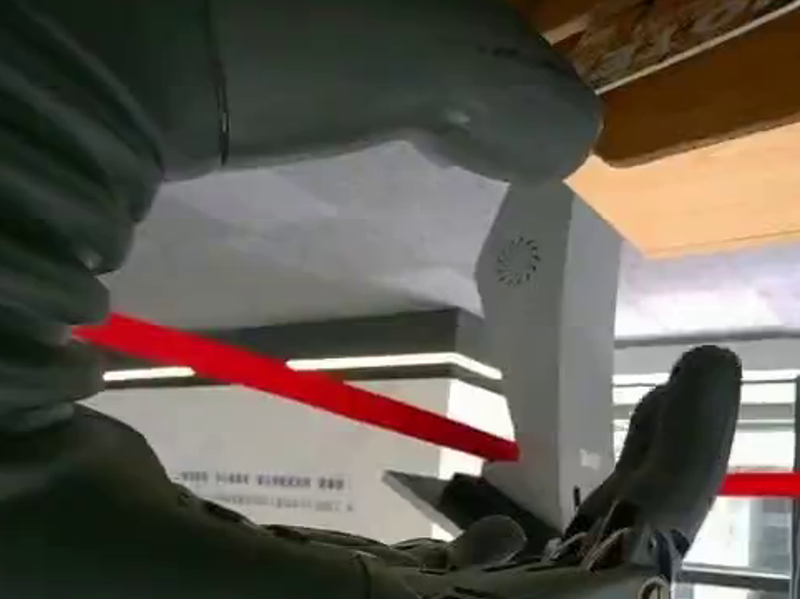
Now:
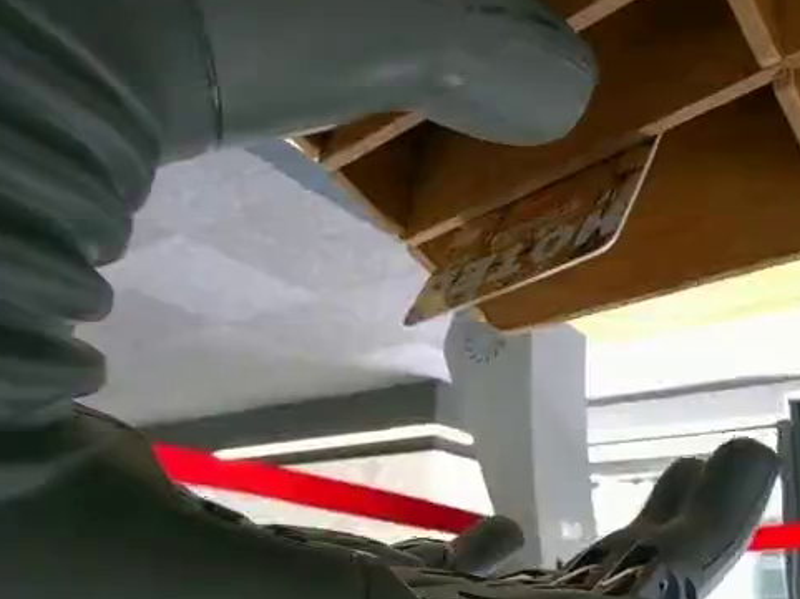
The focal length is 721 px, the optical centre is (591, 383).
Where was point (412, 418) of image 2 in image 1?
[432, 346]
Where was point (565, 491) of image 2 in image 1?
[586, 422]
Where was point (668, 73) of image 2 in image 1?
out of view
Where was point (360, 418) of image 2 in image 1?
[380, 341]
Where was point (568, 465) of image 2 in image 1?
[591, 396]
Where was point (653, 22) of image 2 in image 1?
out of view
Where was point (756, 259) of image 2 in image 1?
out of view
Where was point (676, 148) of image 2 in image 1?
out of view
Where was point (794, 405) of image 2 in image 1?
out of view
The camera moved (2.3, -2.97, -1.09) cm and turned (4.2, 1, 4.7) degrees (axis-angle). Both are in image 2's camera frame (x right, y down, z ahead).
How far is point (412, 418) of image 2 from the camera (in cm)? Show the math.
In image 1: (432, 346)
Lens distortion: small
Without the rotation = (432, 346) rotated by (-4.2, -1, -4.7) degrees = (418, 413)
Disparity in x = 418 − 412 = 6 px, too small to triangulate
Estimated depth ≈ 275.6 cm
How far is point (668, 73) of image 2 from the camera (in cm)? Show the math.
In image 1: out of view, so can't triangulate
Estimated depth ≈ 14.1 cm
